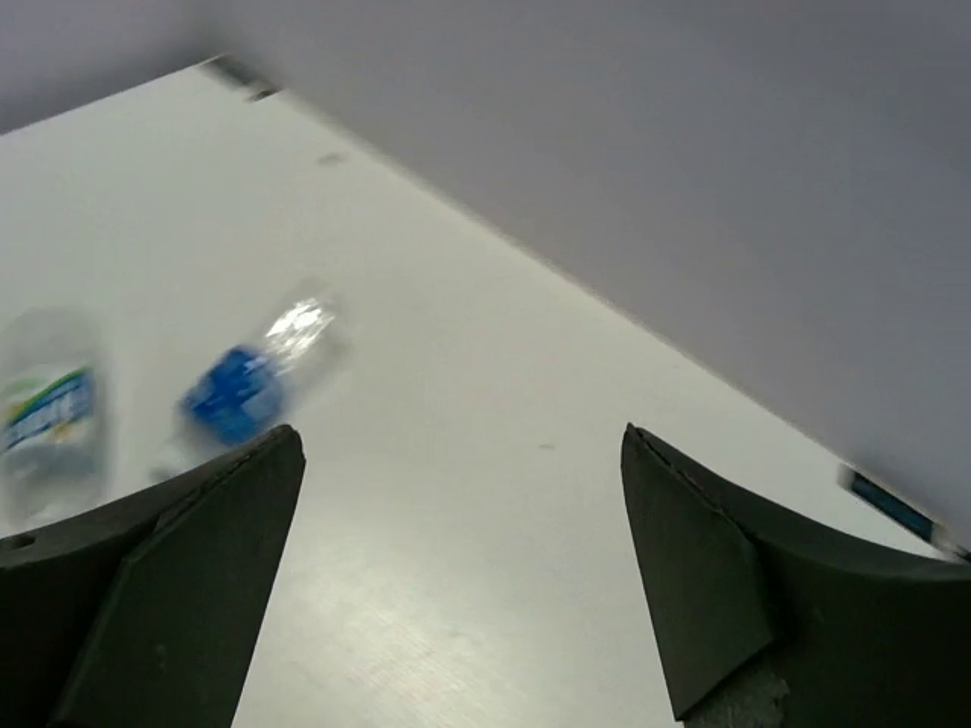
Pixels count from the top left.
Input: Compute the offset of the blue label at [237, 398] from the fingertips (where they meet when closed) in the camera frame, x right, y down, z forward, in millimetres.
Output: (-199, 4, 339)
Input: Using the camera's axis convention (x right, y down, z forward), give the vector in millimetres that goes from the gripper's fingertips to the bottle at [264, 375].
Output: (-181, -15, 352)
